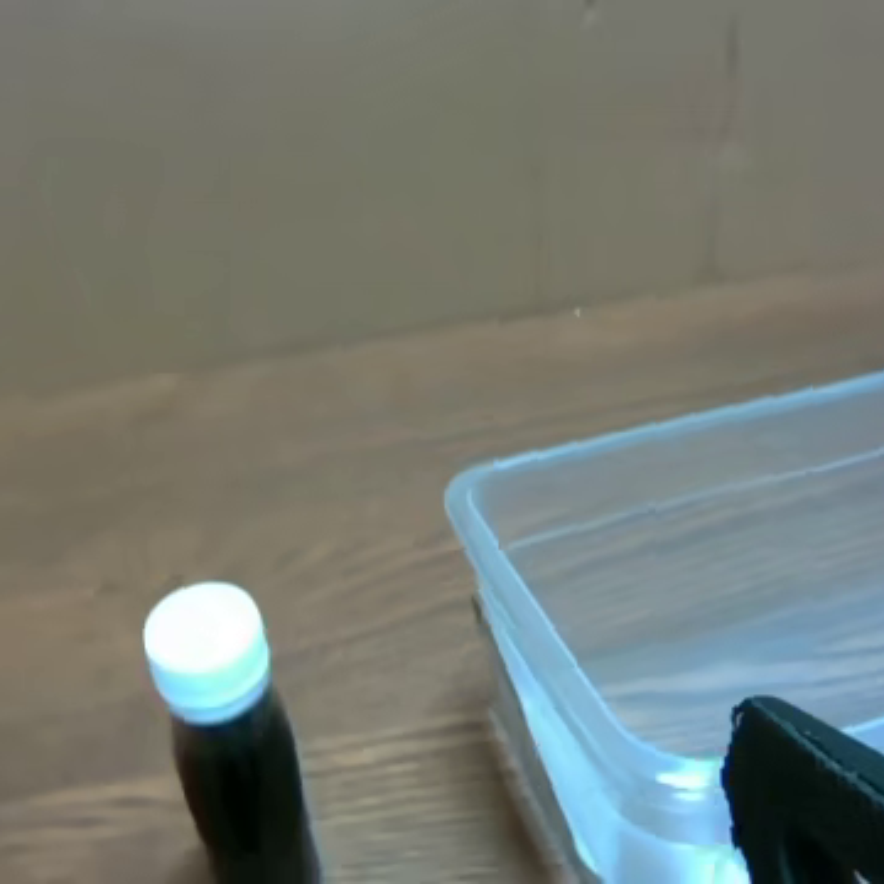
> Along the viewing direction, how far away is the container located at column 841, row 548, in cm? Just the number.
35.3
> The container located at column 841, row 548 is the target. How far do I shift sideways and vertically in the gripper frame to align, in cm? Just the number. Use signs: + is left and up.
-22.1, -12.5
